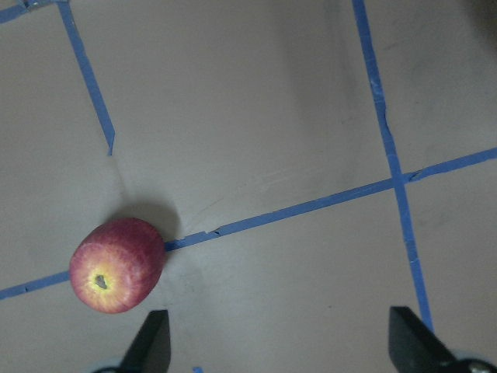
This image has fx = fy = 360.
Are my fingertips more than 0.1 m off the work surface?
Yes.
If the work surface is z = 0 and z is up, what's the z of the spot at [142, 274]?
~0.060 m.
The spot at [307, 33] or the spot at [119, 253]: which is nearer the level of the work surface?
The spot at [307, 33].
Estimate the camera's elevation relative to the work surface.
~0.330 m.
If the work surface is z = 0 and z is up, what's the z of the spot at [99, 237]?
~0.054 m.
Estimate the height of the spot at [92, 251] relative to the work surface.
~0.061 m.
